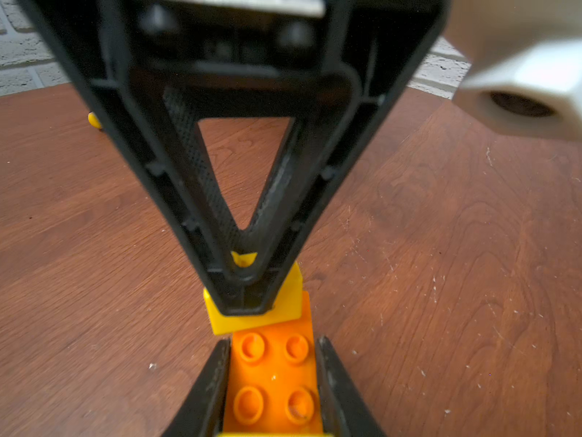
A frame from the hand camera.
Along the camera's viewing axis, the point at x=35, y=192 is 215 millimeters out.
Between the studded orange brick seen at x=273, y=378 and the point at x=63, y=359, the more distant from the lens is the point at x=63, y=359.
Between the point at x=38, y=92 and the slight tilt seen at x=286, y=304, the object deeper in the scene is the point at x=38, y=92.
The slight tilt seen at x=286, y=304 and the studded orange brick seen at x=273, y=378 are 22 millimeters apart.
The camera is separated from the point at x=63, y=118 by 313 millimeters.
Relative to the camera, the point at x=557, y=199 sits at a depth of 301 millimeters.
The nearer to the camera, of the point at x=511, y=65 and the point at x=55, y=395, is the point at x=511, y=65.
Measured point to point, the point at x=35, y=192 and the point at x=63, y=118 are 159 millimeters apart.
